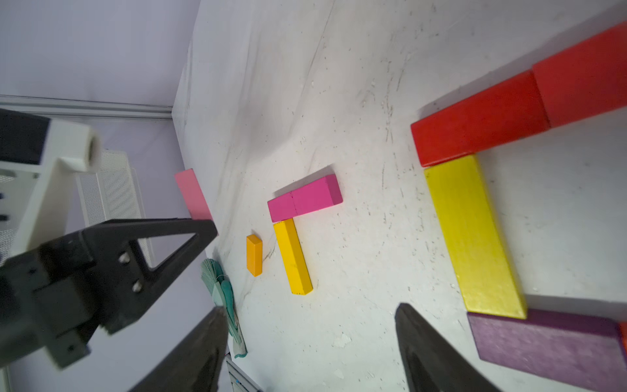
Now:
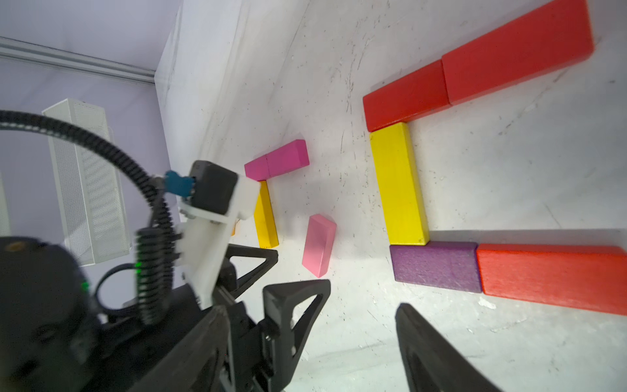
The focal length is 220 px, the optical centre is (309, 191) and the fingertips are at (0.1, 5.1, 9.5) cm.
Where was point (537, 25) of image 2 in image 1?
out of view
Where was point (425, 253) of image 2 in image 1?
[527, 329]
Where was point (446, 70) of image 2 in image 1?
[540, 83]
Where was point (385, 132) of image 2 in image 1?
[449, 165]
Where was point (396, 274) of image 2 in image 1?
[480, 351]
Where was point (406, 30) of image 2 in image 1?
[463, 36]
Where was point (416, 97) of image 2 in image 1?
[495, 120]
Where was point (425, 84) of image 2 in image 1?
[507, 102]
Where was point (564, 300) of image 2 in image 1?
out of view
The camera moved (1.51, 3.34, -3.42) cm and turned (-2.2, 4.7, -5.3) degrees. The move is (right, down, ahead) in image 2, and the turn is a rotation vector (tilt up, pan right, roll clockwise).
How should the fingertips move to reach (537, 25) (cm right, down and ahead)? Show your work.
Same point in image 1: out of view, so can't triangulate
Depth: about 11.7 cm
Right of the camera: about 12.1 cm
Down from the camera: about -8.3 cm
Offset = (right, down, depth) - fingertips = (12.1, -8.3, 11.7) - (0.1, 5.1, 9.5) = (12.0, -13.4, 2.2) cm
Between the fingers? no
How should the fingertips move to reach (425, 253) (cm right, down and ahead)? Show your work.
Same point in image 1: (527, 329)
Lens distortion: small
Corrected for the turn = (527, 329) rotated by (2.2, -4.7, 5.3) degrees = (478, 325)
Disparity in y = 325 - 253 = 72 px
Pixels from centre = 325 - 191 = 134 px
Depth = (focal length * move down - pixels from centre * move ahead) / disparity = (220 * 3.34 - 134 * (-3.42)) / 72 = (734.8 - (-458.28)) / 72 = 1193.08 / 72 = 16.6 cm
Right of the camera: about 8.8 cm
Down from the camera: about 4.3 cm
Offset = (right, down, depth) - fingertips = (8.8, 4.3, 16.6) - (0.1, 5.1, 9.5) = (8.7, -0.8, 7.1) cm
Between the fingers? no
